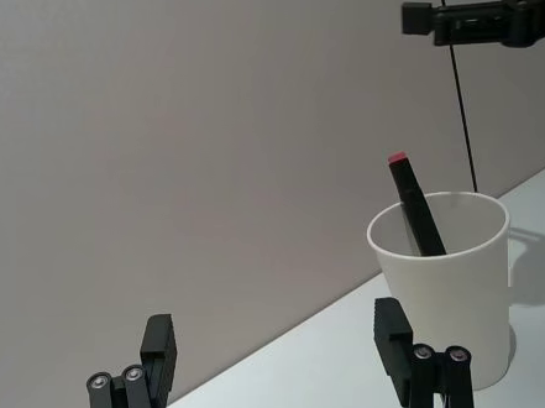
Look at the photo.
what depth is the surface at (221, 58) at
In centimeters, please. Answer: 36.2 centimeters
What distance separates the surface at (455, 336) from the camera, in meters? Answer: 0.316 meters
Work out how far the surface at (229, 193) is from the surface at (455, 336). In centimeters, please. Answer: 19.1 centimeters
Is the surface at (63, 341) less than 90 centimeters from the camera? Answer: yes
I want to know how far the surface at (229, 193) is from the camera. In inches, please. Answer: 15.4 inches
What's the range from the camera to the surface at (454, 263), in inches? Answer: 11.3 inches
